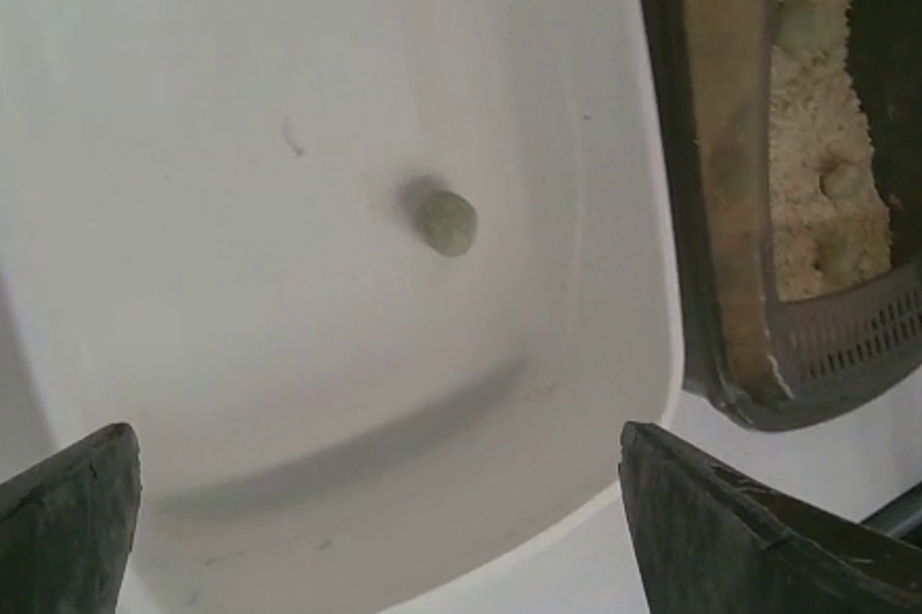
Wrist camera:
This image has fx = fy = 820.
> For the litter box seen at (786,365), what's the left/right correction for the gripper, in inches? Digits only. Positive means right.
+8.3
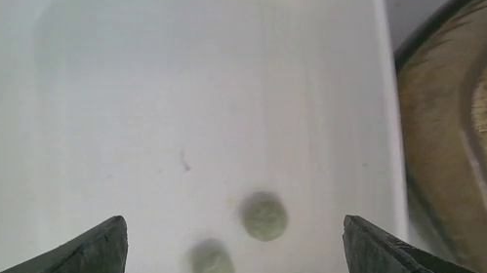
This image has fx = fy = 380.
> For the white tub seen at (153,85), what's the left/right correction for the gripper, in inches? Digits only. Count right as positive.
-2.6
